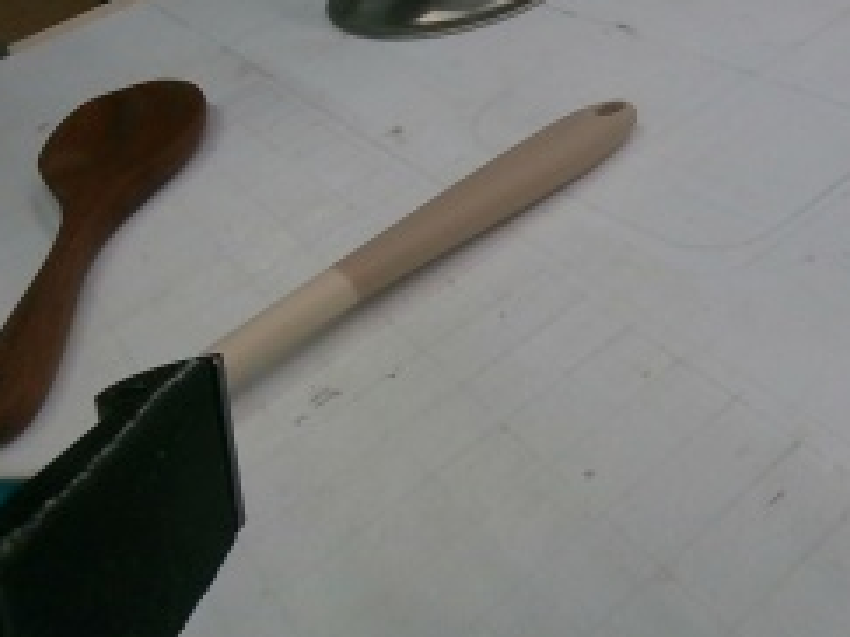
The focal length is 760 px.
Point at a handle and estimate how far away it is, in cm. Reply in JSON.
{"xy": [12, 376], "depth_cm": 23.7}
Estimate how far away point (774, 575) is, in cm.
16.3
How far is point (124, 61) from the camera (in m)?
0.434
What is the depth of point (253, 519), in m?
0.198
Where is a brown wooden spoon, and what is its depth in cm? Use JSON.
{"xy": [120, 145], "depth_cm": 33.5}
